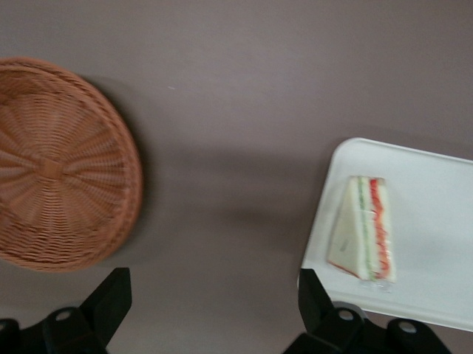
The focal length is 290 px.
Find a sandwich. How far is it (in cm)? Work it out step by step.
Position in the image: (364, 230)
Edge pixels: (361, 176), (361, 279)
Apparent span = 279 - 176 = 103 px
True span ≈ 14.1 cm
Depth = focal length * true span / apparent span = 290 * 14.1 / 103 = 39.7 cm
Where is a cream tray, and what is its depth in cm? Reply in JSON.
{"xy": [435, 214], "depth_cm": 41.9}
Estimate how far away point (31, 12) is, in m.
0.383
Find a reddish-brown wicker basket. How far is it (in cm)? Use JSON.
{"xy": [52, 162], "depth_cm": 42.5}
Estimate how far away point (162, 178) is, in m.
0.427
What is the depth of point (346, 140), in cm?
40.2
